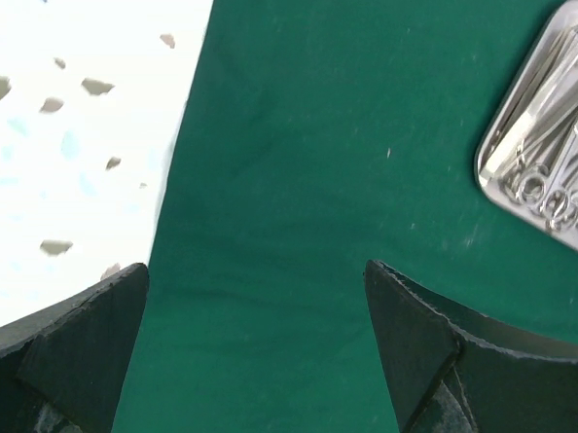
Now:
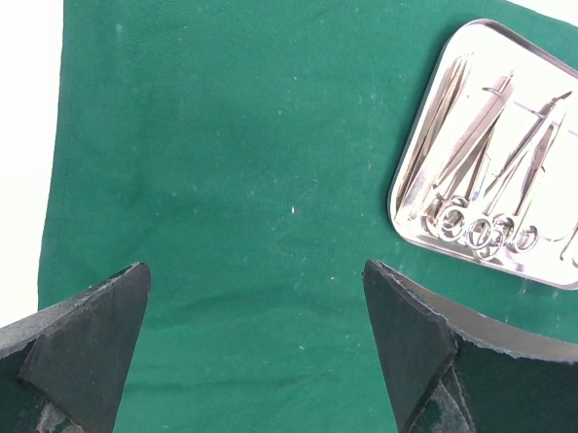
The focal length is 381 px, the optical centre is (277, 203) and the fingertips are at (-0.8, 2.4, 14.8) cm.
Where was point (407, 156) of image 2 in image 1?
[497, 119]
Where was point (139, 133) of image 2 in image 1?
[271, 58]
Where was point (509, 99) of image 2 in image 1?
out of view
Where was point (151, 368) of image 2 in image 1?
[244, 278]
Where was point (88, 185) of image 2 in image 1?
[220, 98]
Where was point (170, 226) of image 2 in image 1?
[281, 148]
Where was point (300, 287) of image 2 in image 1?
[383, 228]
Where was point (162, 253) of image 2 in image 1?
[271, 173]
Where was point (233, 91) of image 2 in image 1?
[353, 34]
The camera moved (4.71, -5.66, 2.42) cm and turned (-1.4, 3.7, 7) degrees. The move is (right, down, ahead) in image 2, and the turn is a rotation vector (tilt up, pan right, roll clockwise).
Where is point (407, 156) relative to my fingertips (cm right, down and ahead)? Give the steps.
Same point in image 1: (497, 119)
Lens distortion: small
Without the rotation = (497, 119) rotated by (1.4, -3.7, -7) degrees = (455, 88)
Parallax in y = 88 - 156 = -68 px
Pixels from centre = 88 - 203 = -115 px
Depth = (focal length * move down - pixels from centre * move ahead) / parallax = (381 * (-5.66) - (-115) * 2.42) / (-68) = (-2156.46 - (-278.3)) / (-68) = -1878.16 / (-68) = 27.6 cm
Right of the camera = (x - centre x) * depth / focal length = (407 - 277) * 27.6 / 381 = 9.4 cm
Down from the camera = (y - centre y) * depth / focal length = (156 - 203) * 27.6 / 381 = -3.4 cm
From the fingertips = (right, down, depth) - fingertips = (9.4, -3.4, 27.6) - (-0.8, 2.4, 14.8) = (10.2, -5.8, 12.8) cm
Between the fingers? no
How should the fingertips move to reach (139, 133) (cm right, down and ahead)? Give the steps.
Same point in image 1: (271, 58)
Lens distortion: small
Without the rotation = (271, 58) rotated by (1.4, -3.7, -7) degrees = (228, 50)
Parallax in x = 228 - 139 = 89 px
Pixels from centre = 228 - 277 = -49 px
Depth = (focal length * move right - pixels from centre * move ahead) / parallax = (381 * 4.71 - (-49) * 2.42) / 89 = (1794.51 - (-118.58)) / 89 = 1913.09 / 89 = 21.5 cm
Right of the camera = (x - centre x) * depth / focal length = (139 - 277) * 21.5 / 381 = -7.8 cm
Down from the camera = (y - centre y) * depth / focal length = (133 - 203) * 21.5 / 381 = -4.0 cm
From the fingertips = (right, down, depth) - fingertips = (-7.8, -4.0, 21.5) - (-0.8, 2.4, 14.8) = (-7.0, -6.4, 6.7) cm
Between the fingers? no
